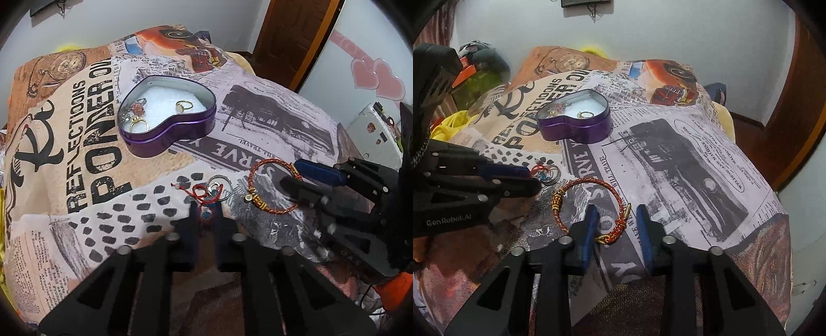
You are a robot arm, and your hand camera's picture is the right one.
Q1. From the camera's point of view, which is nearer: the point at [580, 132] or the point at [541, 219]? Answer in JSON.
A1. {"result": "point at [541, 219]"}

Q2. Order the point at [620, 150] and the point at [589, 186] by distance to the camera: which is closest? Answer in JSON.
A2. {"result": "point at [589, 186]"}

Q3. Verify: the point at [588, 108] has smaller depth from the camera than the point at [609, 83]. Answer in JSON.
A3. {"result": true}

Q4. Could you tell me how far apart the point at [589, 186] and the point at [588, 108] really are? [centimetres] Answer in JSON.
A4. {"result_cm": 12.3}

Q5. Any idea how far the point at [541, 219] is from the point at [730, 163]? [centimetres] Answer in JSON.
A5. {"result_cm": 21.4}

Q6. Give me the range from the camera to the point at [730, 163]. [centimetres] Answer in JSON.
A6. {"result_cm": 15.8}

